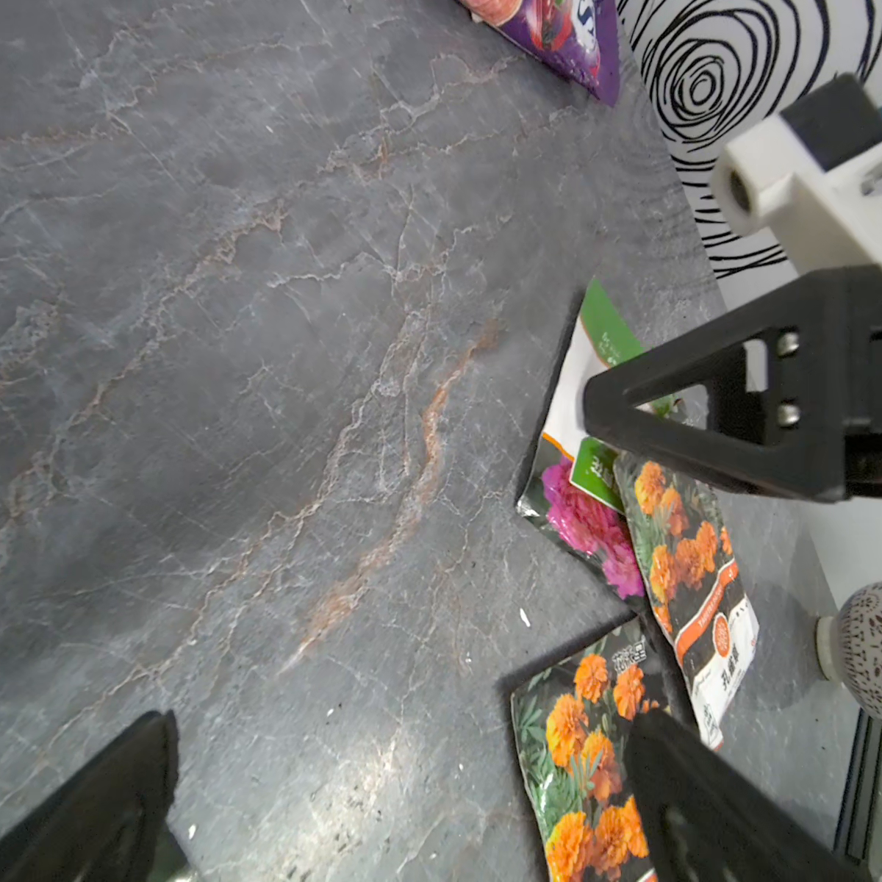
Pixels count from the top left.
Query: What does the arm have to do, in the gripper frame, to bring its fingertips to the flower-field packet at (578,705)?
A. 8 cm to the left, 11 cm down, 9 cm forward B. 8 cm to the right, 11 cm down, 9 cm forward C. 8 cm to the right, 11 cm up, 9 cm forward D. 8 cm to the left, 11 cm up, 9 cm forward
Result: B
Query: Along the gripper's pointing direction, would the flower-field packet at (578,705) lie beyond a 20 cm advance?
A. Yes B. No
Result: B
